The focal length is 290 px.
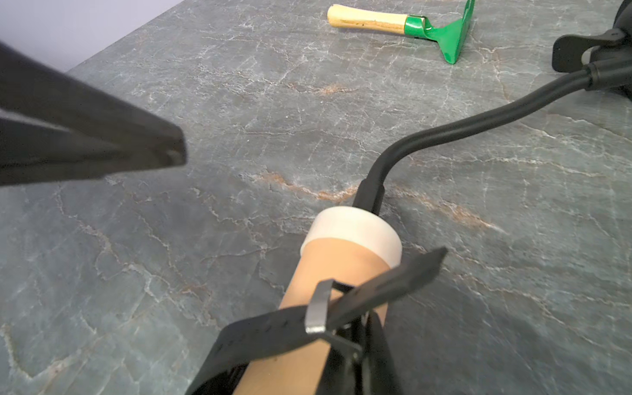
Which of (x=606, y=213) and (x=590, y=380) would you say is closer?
(x=590, y=380)

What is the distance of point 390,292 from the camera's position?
8.1 centimetres

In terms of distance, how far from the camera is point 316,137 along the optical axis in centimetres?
24.1

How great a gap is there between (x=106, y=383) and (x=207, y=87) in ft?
0.838

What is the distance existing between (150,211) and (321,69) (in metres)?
0.193

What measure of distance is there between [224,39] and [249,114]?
168mm

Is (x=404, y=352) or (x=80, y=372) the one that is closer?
(x=404, y=352)

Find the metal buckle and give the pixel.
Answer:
(318,311)

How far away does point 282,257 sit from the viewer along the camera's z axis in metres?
0.194

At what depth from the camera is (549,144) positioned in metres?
0.170

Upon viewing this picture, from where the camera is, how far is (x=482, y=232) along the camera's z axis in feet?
0.523

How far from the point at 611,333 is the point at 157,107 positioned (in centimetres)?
40.7

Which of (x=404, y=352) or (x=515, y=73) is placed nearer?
(x=404, y=352)

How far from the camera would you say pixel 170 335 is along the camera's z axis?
193 millimetres

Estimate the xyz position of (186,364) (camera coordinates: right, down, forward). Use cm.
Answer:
(-6.9, 8.5, 18.1)

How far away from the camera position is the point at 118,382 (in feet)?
0.620

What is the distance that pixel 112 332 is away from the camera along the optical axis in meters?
0.207

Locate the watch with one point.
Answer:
[269, 328]

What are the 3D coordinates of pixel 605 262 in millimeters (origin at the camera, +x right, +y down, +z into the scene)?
(147, 31, 132)
